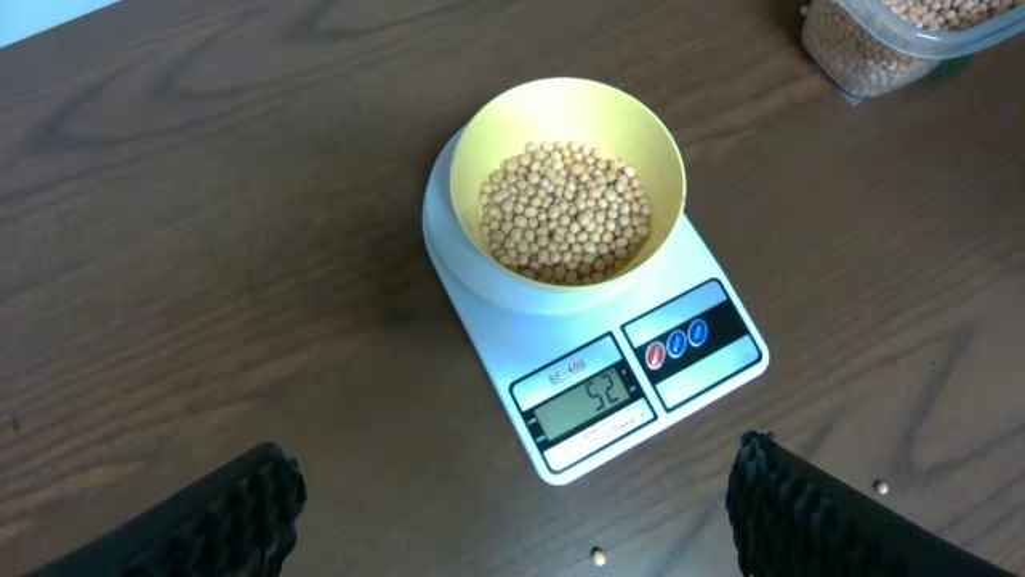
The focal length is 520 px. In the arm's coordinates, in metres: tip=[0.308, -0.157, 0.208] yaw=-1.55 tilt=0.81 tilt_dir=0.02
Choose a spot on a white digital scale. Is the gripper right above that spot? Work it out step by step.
White digital scale: pixel (610, 361)
Going straight down, the gripper lands at: (512, 479)
Gap right in the picture ≈ 0.055 m
Gap up in the picture ≈ 0.063 m
Picture right, in the arm's axes = (cos(yaw), sin(yaw)) = (cos(-1.55), sin(-1.55)) = (0.021, -1.000)
Picture up, in the arm's axes = (-sin(yaw), cos(yaw)) = (1.000, 0.021)
Move = gap right × picture right + gap up × picture up = 0.055 × (0.021, -1.000) + 0.063 × (1.000, 0.021) = (0.064, -0.054) m
Goal = tip + move = (0.308, -0.157) + (0.064, -0.054) = (0.372, -0.211) m
Distance to move = √(0.064² + (-0.054)²) = 0.084 m
Lined up (within 0.02 m)? 0.084 ≥ 0.02, so no
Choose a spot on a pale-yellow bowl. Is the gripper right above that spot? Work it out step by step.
Pale-yellow bowl: pixel (556, 109)
Going straight down, the gripper lands at: (512, 479)
Gap right in the picture ≈ 0.022 m
Gap up in the picture ≈ 0.196 m
Picture right, in the arm's axes = (cos(yaw), sin(yaw)) = (cos(-1.55), sin(-1.55)) = (0.021, -1.000)
Picture up, in the arm's axes = (-sin(yaw), cos(yaw)) = (1.000, 0.021)
Move = gap right × picture right + gap up × picture up = 0.022 × (0.021, -1.000) + 0.196 × (1.000, 0.021) = (0.196, -0.018) m
Goal = tip + move = (0.308, -0.157) + (0.196, -0.018) = (0.504, -0.175) m
Distance to move = √(0.196² + (-0.018)²) = 0.197 m
Lined up (within 0.02 m)? 0.197 ≥ 0.02, so no
